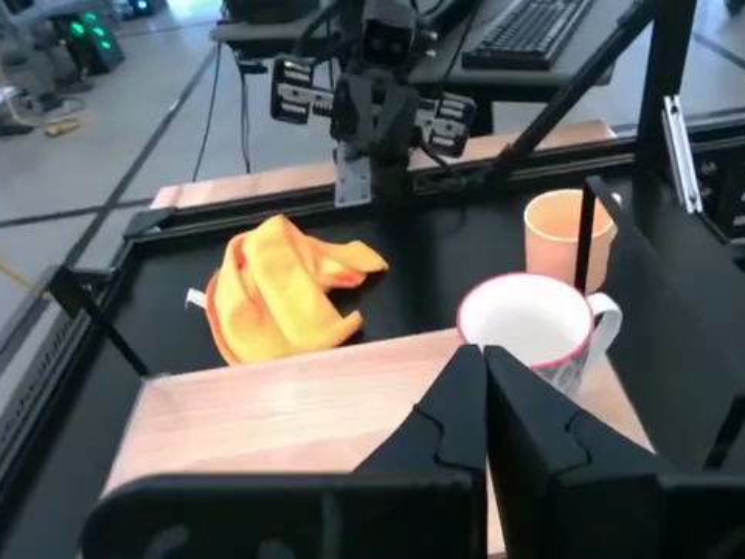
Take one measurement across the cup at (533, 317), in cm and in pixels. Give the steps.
Real span ≈ 10.4 cm
Opposite edges: (474, 287), (602, 353)
Span in pixels = √((602 - 474)² + (353 - 287)²) = 144 px
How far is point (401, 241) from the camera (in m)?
0.65
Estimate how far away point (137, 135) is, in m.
3.65
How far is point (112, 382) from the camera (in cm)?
52.5
